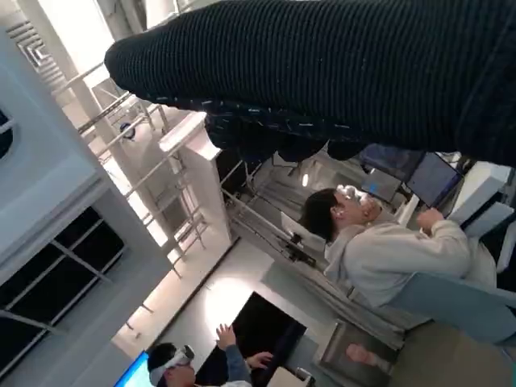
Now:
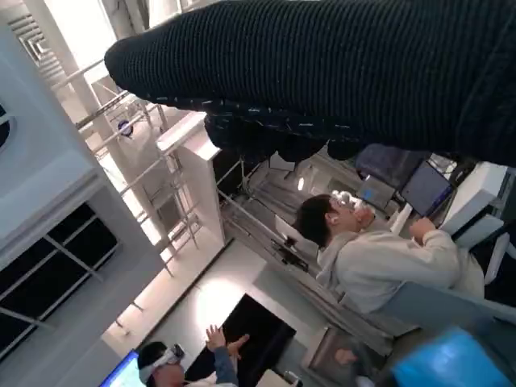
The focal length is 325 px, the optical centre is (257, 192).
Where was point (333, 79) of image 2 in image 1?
on the gripper
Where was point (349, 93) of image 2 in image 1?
on the gripper
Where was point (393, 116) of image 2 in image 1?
on the gripper
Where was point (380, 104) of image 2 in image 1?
on the gripper
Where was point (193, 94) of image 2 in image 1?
on the gripper
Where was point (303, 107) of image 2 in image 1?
on the gripper
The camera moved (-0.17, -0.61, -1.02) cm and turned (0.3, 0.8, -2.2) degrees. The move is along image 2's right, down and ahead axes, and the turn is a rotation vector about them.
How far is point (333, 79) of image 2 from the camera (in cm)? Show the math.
Same point in image 1: it moves with the camera, so can't triangulate
Depth ≈ 6.3 cm
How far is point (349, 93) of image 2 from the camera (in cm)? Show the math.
Same point in image 1: it moves with the camera, so can't triangulate
Depth ≈ 6.3 cm
